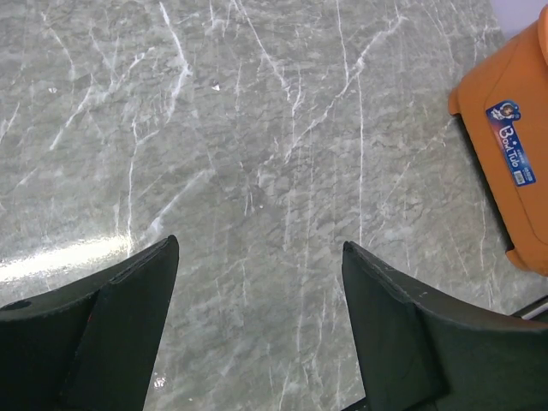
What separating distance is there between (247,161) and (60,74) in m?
0.22

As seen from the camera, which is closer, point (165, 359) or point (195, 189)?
point (165, 359)

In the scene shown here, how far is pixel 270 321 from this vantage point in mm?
380

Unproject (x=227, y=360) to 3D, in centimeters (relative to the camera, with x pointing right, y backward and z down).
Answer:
(-4.9, -35.6, 16.4)

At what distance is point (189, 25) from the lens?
1.385 ft

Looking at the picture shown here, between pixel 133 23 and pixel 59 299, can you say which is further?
pixel 133 23

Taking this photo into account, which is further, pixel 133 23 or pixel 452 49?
pixel 452 49

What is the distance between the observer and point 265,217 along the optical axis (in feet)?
1.32

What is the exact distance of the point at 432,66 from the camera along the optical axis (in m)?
0.56

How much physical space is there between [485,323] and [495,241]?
55.8 cm

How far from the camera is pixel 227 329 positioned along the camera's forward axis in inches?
14.29

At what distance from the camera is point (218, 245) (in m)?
0.38

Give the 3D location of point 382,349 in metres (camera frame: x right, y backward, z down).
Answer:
(0.031, -0.095, 0.041)

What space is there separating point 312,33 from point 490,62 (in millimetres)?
261

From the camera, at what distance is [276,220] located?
16.04 inches

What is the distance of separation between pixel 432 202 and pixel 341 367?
0.27 m

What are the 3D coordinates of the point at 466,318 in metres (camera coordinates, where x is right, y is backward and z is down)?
(0.040, -0.068, 0.023)

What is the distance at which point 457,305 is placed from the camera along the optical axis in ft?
0.26

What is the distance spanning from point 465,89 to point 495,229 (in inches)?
8.90

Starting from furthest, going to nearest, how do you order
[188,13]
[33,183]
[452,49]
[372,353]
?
[452,49], [188,13], [33,183], [372,353]

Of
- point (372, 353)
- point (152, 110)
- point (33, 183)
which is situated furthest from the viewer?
point (152, 110)

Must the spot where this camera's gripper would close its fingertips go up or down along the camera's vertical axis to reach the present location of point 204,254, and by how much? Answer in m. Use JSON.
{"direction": "down", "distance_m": 0.034}

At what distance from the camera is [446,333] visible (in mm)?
62

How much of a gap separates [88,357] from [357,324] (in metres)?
0.09

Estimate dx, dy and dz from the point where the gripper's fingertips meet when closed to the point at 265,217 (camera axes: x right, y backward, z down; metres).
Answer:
(-0.003, -0.254, -0.005)

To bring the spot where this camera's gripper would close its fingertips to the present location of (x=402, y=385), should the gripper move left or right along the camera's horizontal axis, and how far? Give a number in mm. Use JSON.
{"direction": "right", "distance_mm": 38}

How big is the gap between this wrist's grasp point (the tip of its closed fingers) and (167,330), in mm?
244
